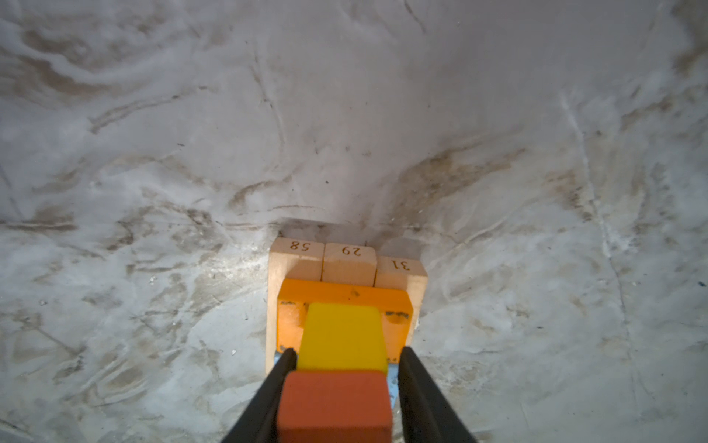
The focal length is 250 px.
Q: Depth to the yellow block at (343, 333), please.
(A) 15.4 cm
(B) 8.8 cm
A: (B)
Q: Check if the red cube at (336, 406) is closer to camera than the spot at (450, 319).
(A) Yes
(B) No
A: (A)
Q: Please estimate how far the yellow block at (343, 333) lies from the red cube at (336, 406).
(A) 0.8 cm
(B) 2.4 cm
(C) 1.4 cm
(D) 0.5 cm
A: (B)
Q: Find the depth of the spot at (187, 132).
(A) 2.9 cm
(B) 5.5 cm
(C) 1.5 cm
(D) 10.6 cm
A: (D)
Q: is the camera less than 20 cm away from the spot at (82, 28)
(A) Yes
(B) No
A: (A)
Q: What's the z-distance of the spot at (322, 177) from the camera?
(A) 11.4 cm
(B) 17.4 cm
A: (A)
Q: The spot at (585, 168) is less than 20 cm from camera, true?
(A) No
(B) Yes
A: (B)
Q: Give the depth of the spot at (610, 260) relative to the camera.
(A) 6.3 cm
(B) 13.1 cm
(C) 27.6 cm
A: (B)
